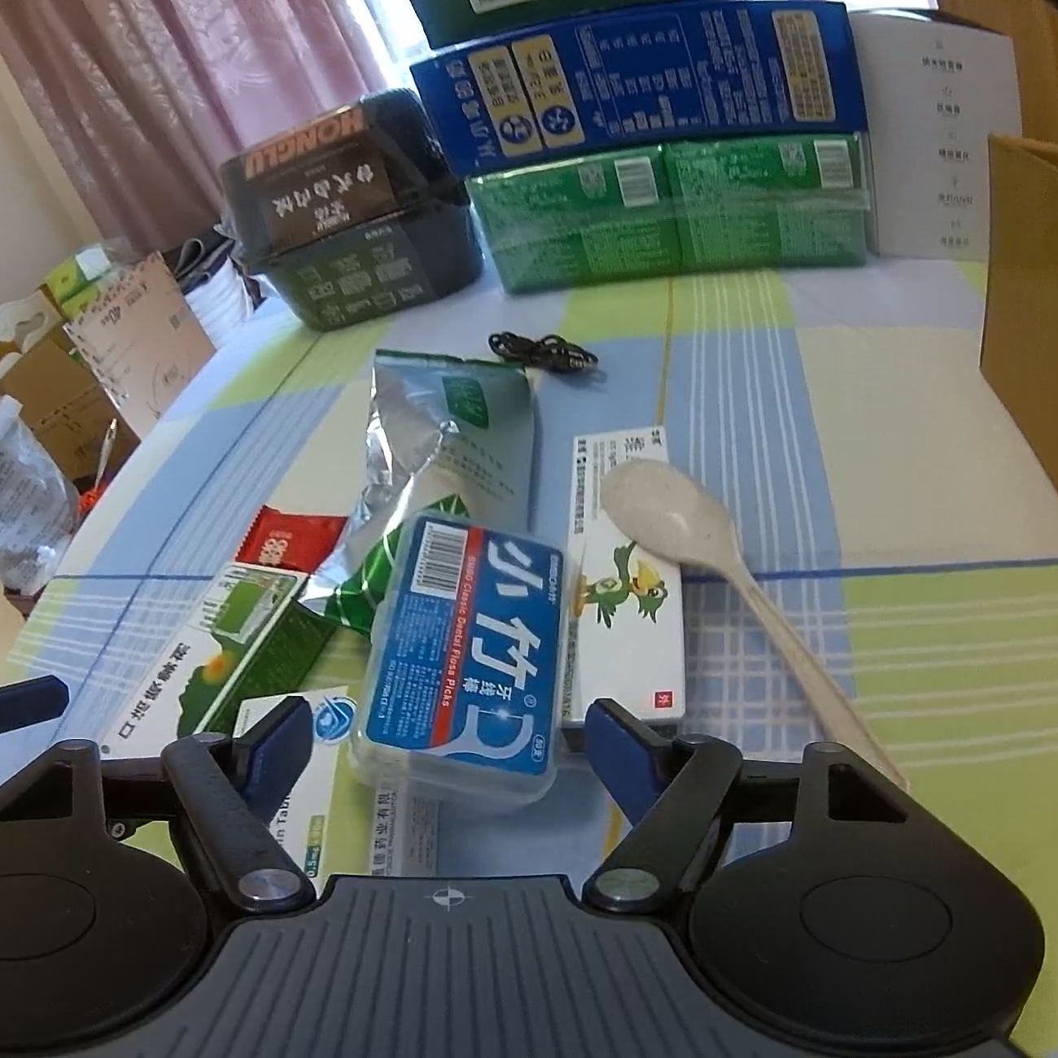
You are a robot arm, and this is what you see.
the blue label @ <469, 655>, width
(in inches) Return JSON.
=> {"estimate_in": 1.9}
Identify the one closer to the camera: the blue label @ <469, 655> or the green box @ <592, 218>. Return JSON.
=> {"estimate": "blue label"}
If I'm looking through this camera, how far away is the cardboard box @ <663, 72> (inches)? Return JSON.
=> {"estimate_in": 10.0}
